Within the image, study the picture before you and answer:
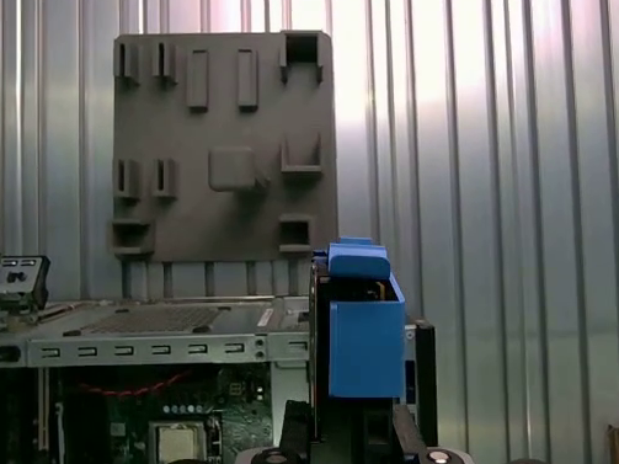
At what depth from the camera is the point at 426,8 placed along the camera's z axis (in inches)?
18.47

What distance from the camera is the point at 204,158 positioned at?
1.503 ft

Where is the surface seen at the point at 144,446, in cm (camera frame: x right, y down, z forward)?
(-14.9, 19.3, 44.8)

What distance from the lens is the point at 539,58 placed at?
1.541 feet

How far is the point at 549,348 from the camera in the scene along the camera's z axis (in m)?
0.469

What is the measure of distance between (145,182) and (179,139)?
0.167ft

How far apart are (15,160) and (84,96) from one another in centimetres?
9.0

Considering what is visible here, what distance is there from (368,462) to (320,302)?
4.3 centimetres

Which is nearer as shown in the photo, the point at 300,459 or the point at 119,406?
the point at 300,459

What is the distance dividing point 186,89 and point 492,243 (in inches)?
12.92

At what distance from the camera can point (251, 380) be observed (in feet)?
1.469

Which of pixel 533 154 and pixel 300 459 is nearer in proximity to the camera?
pixel 300 459

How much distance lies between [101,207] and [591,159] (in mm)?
480

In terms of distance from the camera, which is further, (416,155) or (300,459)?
(416,155)

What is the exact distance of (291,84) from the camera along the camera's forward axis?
1.508 ft

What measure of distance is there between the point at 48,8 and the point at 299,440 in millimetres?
503

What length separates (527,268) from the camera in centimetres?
46.9

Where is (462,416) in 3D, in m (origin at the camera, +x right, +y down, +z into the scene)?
(0.147, 0.177, 0.468)

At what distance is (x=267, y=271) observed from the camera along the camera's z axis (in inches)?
18.33

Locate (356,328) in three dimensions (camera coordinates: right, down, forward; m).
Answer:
(0.012, 0.025, 0.126)

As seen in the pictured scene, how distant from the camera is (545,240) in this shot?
18.46 inches
